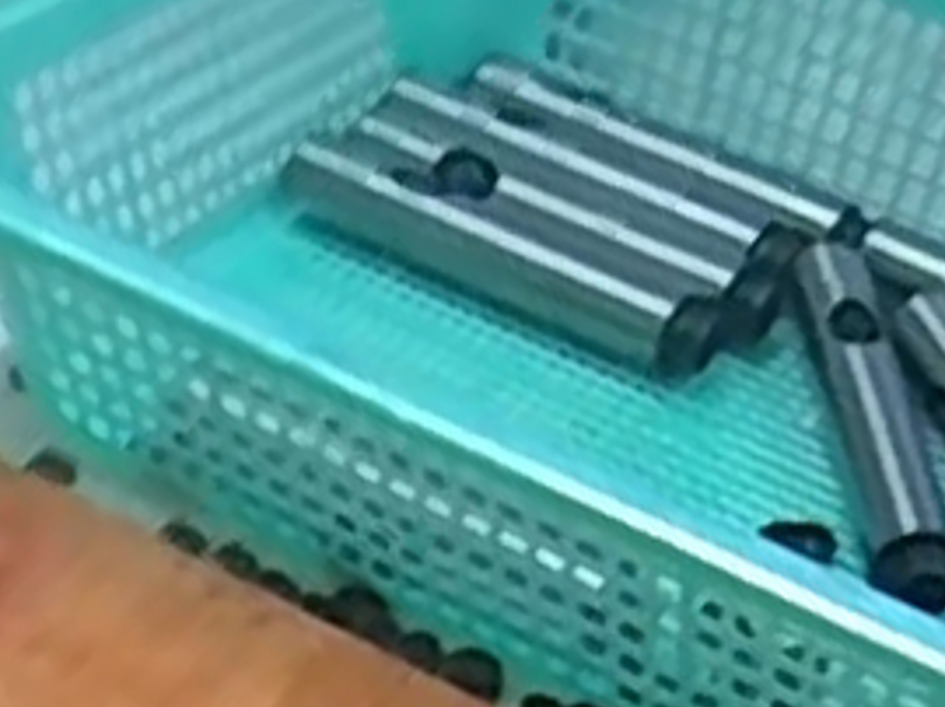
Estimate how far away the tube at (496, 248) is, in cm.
70.9
